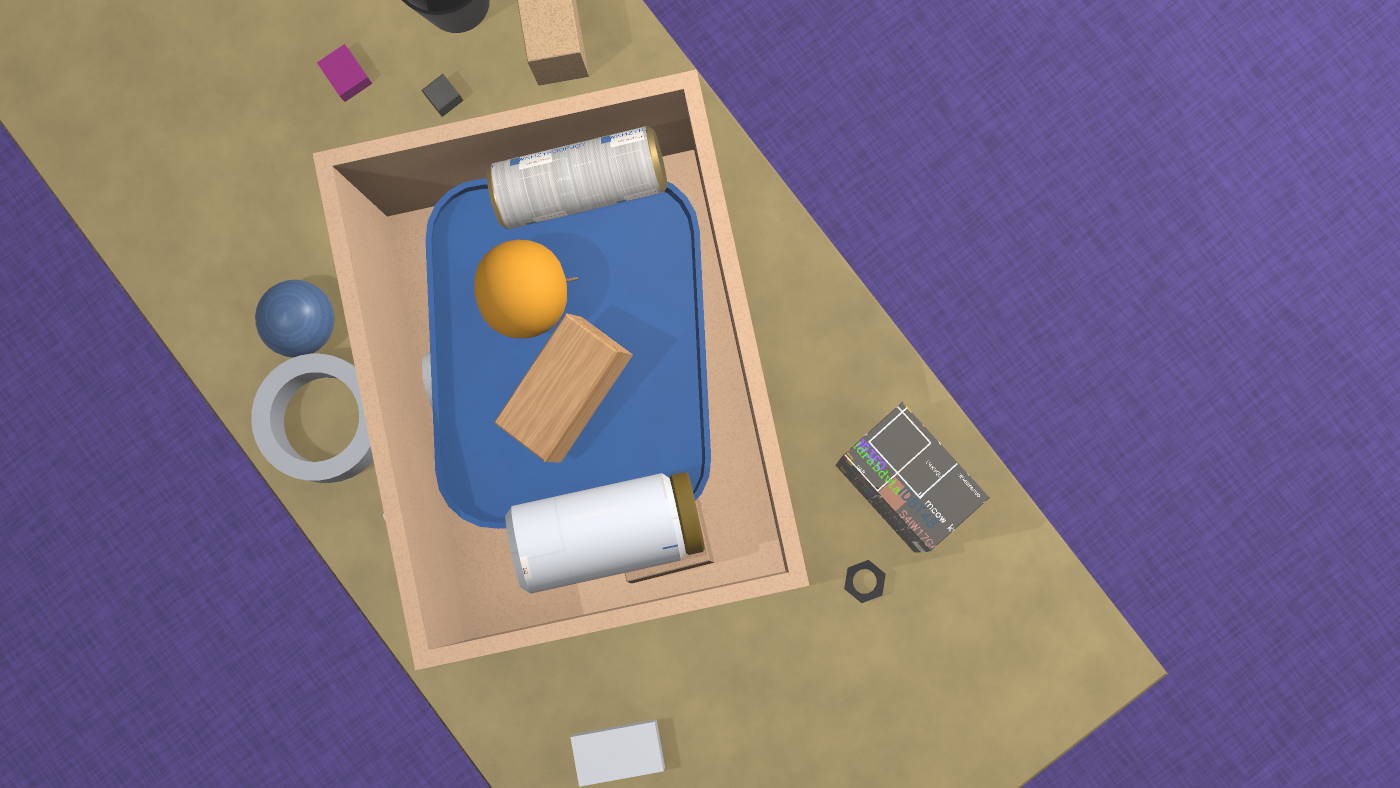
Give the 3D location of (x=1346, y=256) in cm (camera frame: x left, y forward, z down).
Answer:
(-79.4, 237.2, -16.9)

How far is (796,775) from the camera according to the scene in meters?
1.639

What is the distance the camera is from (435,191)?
1.633 metres

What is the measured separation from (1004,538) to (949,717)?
6.26 inches

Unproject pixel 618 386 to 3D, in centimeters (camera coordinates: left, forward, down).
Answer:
(6.6, 156.1, -0.6)

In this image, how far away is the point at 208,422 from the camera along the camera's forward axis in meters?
2.400

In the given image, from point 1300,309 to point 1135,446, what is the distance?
264 millimetres

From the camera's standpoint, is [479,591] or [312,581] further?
[312,581]

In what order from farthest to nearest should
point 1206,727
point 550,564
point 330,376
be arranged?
point 1206,727, point 330,376, point 550,564

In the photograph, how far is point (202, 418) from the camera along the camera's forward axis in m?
2.401

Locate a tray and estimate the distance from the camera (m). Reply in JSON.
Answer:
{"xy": [611, 292], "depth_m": 1.565}

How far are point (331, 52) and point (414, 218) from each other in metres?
0.168

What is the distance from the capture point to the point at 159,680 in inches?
93.47

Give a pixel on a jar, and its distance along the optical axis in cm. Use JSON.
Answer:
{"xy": [603, 531], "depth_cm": 146.1}

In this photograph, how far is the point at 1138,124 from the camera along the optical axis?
94.29 inches

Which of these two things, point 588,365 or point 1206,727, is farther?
point 1206,727

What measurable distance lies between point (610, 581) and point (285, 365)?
0.331 m

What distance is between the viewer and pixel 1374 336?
2.363m

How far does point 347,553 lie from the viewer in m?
1.667
